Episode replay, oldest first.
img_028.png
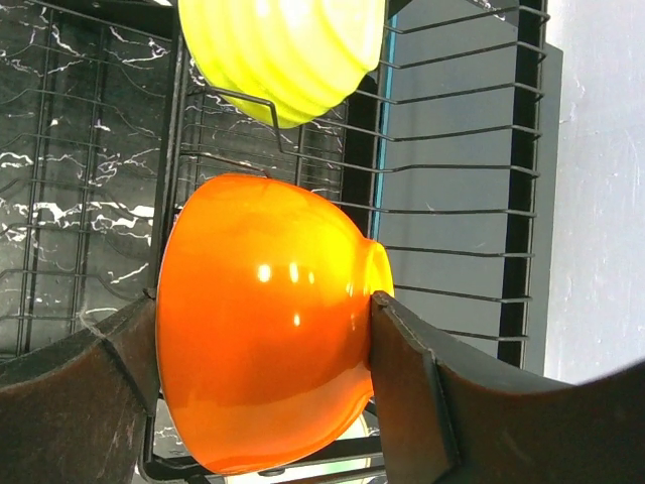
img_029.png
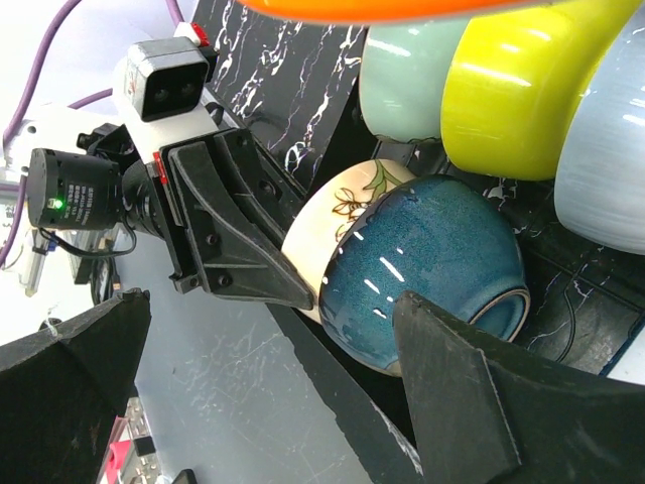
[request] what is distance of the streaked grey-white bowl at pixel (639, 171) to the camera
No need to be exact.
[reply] 15 centimetres
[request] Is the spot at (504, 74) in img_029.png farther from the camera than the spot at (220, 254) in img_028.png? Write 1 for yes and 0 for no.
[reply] 1
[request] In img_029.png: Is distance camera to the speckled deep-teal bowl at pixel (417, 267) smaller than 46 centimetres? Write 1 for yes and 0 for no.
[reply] 1
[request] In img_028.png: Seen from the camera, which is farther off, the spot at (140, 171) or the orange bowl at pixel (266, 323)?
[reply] the spot at (140, 171)
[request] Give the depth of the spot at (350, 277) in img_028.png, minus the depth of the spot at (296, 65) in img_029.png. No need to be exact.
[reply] -34 centimetres
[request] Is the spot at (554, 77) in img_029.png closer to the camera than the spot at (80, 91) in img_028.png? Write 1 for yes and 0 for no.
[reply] 1
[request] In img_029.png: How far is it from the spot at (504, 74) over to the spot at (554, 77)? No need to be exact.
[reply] 2 centimetres
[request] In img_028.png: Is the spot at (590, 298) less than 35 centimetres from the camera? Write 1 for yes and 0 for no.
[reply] 0
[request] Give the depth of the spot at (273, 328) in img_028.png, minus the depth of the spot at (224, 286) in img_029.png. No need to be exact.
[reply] -16 centimetres
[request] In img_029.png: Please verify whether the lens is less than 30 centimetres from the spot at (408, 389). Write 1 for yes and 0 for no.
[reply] 1
